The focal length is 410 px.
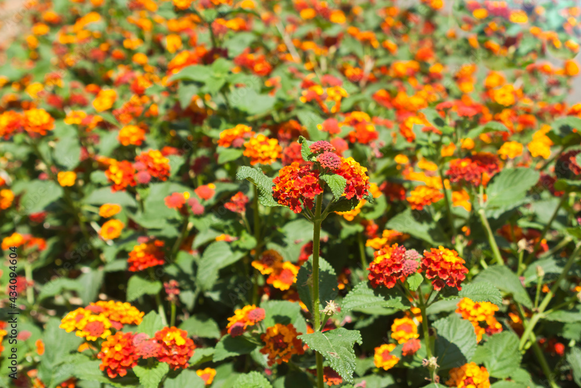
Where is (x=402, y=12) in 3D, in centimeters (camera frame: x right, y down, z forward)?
(139, -225, 506)

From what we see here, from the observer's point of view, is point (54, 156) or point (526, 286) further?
point (54, 156)

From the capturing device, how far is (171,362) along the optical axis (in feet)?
5.46

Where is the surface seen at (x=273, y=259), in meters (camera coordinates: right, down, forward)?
(-0.09, 0.32, 2.04)

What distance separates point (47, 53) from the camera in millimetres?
4625

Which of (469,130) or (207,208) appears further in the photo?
(469,130)

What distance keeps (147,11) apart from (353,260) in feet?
12.9

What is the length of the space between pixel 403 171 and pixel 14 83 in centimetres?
404

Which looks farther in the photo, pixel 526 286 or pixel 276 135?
pixel 276 135

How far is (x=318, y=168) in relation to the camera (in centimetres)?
128

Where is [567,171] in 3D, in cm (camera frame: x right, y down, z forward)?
(157, -13, 231)

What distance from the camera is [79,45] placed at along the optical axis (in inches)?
171

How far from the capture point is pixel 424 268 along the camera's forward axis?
1511mm

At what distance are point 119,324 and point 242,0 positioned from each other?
3.65 metres

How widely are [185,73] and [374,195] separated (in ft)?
4.21

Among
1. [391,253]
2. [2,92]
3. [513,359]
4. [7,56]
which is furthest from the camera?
[7,56]

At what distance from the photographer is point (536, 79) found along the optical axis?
4.18 m

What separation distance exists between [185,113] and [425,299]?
1.86m

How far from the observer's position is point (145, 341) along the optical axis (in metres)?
1.69

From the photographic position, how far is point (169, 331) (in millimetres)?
1710

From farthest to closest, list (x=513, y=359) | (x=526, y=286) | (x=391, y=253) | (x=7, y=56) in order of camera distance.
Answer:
1. (x=7, y=56)
2. (x=526, y=286)
3. (x=513, y=359)
4. (x=391, y=253)

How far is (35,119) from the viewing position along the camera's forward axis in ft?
8.85

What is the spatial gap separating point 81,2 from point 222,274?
4.76 m
